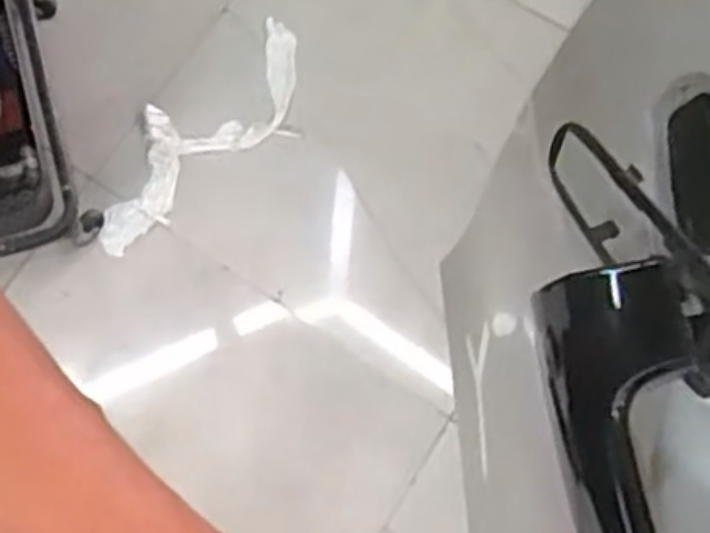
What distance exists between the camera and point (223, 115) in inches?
57.99

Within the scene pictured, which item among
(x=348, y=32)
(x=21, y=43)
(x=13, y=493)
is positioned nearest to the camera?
(x=13, y=493)

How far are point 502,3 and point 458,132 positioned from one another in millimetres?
226

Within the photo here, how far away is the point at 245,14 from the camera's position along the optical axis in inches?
60.55

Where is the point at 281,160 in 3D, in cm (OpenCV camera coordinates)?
(-11.0, -15.9, 147.2)

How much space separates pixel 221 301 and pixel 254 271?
6.8 cm

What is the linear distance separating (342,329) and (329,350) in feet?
0.116

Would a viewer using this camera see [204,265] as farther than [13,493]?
Yes

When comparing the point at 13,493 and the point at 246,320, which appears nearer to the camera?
the point at 13,493

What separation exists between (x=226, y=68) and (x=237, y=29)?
0.076 metres

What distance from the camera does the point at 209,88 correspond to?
1.488 meters

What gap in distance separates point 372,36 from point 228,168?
12.27 inches

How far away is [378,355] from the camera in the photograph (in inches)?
56.53

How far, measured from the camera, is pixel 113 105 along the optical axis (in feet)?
4.841

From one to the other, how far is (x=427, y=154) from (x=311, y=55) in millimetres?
238

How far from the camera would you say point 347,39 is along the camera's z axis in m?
1.534

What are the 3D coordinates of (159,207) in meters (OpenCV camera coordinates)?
(-0.286, -0.086, 1.425)

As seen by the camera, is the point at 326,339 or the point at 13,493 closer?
the point at 13,493

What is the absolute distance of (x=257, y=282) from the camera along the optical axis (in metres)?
1.445

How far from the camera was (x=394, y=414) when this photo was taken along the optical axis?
1427 mm

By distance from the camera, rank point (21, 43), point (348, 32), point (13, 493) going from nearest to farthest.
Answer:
point (13, 493), point (21, 43), point (348, 32)

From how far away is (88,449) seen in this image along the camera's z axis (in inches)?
9.80

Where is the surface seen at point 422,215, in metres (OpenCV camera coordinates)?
(0.094, -0.077, 1.451)
